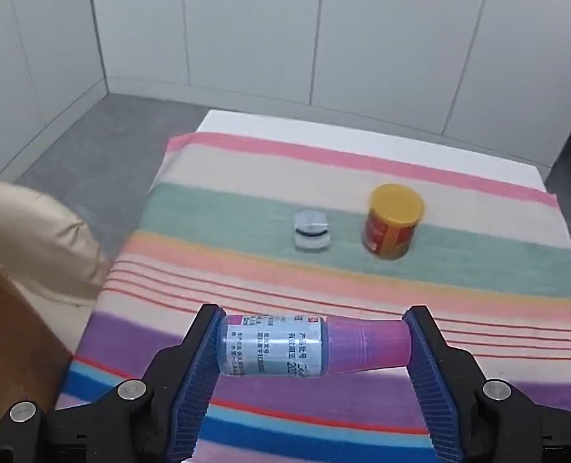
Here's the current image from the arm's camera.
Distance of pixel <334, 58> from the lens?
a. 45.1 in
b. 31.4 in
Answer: a. 45.1 in
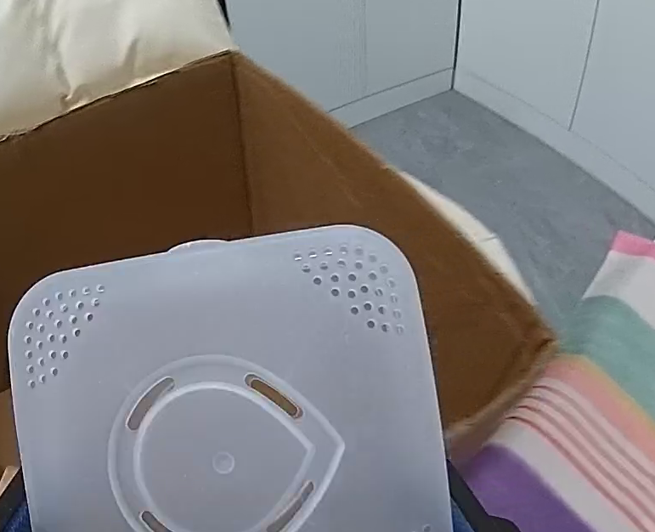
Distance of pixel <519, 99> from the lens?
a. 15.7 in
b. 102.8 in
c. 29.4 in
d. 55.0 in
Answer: d. 55.0 in
